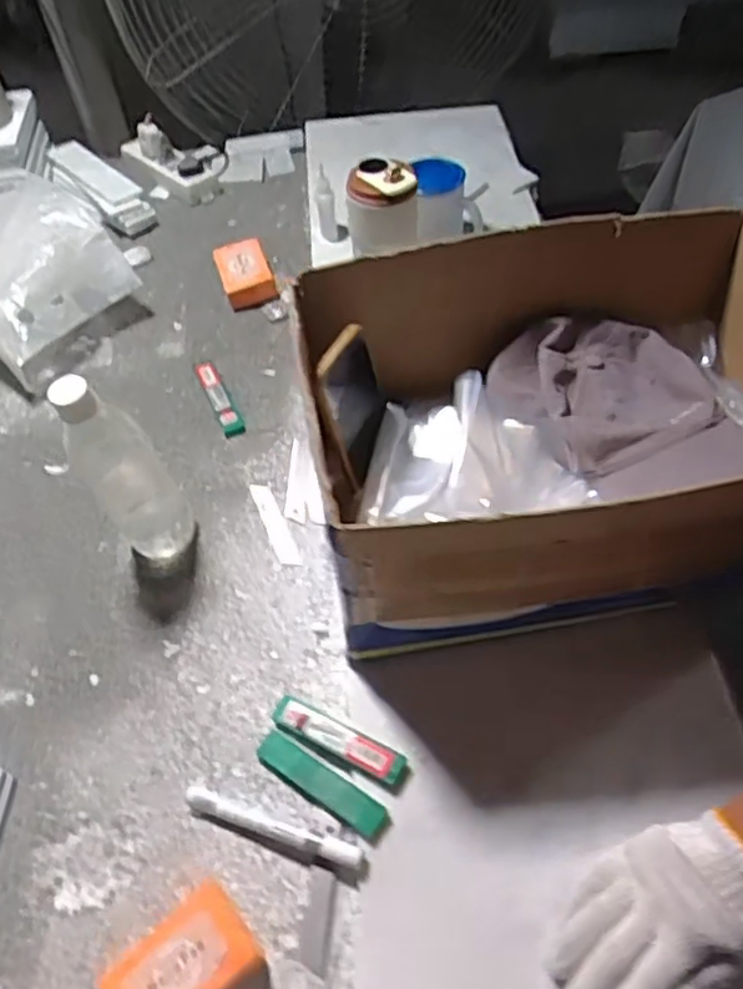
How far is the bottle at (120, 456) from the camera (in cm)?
68.3
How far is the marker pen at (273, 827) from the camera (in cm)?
56.9
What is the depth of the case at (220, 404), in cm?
86.4
